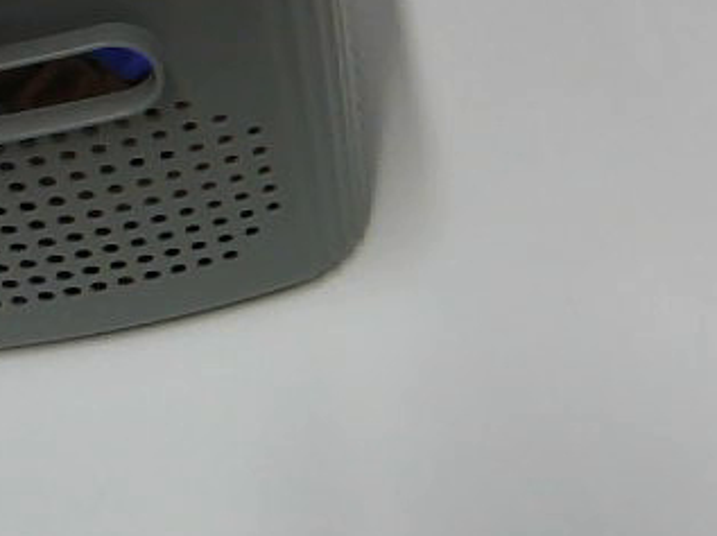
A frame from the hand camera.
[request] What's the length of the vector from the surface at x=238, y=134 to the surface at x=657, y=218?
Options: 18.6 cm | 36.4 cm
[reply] 18.6 cm
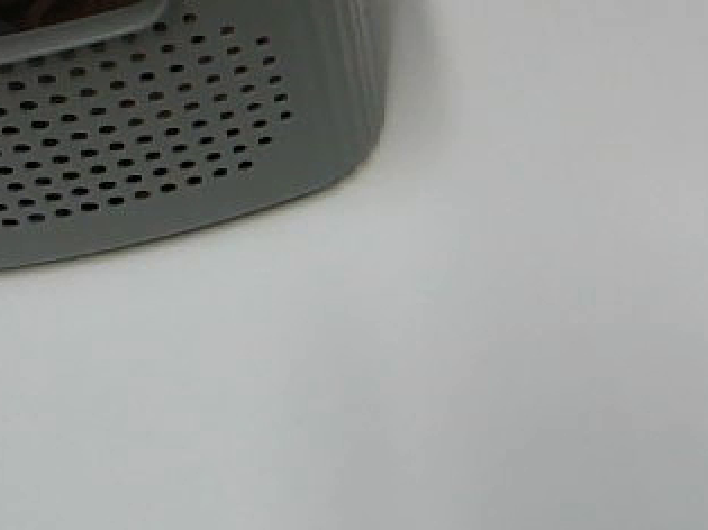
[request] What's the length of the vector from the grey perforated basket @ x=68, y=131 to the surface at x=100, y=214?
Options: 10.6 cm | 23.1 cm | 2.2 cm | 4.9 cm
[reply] 4.9 cm
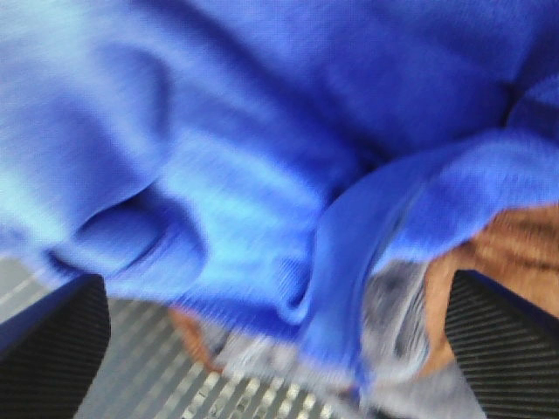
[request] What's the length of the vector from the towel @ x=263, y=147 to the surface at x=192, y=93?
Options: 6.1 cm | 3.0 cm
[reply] 3.0 cm
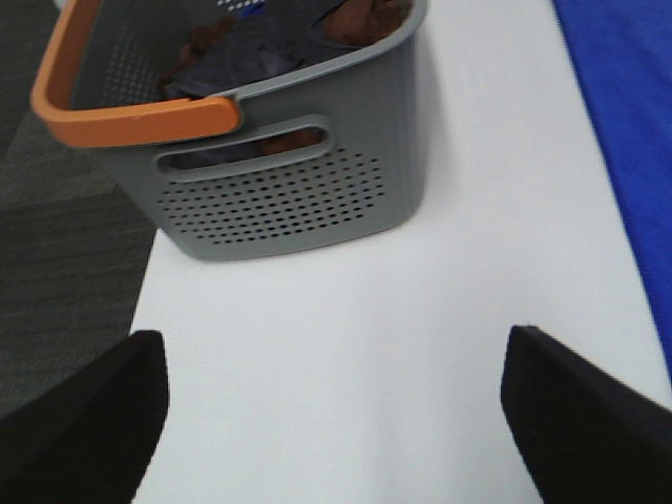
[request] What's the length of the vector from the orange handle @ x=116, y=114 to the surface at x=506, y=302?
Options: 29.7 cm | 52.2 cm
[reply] 29.7 cm
